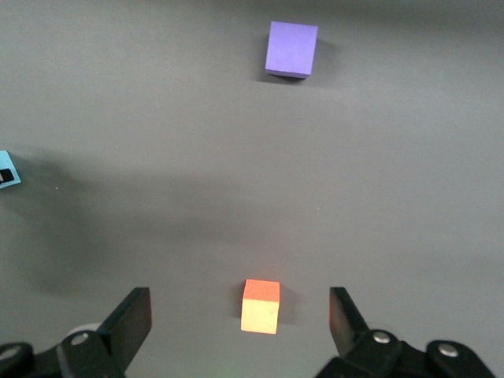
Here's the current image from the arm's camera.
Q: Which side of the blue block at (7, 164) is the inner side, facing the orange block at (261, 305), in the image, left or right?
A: right
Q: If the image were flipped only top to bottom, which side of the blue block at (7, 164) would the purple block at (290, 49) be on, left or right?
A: right
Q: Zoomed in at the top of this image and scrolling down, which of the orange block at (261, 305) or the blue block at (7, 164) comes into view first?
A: the blue block
